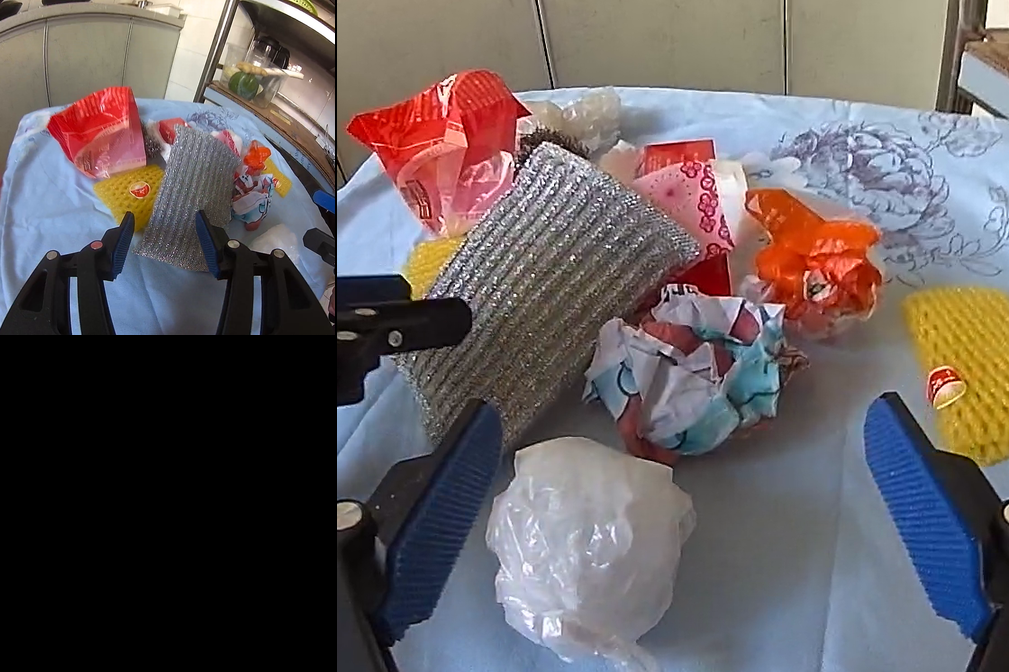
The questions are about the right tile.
- Ignore everything else; how wide is the orange bag @ <817, 264>? Report lengths in cm.
- approximately 4.3 centimeters
- depth of the orange bag @ <817, 264>
Report lengths in cm.
- approximately 20.3 centimeters
- In terms of distance to the camera, which is greater: the crumpled white plastic bag @ <592, 543> or the crumpled printed paper ball @ <700, 372>?
- the crumpled printed paper ball
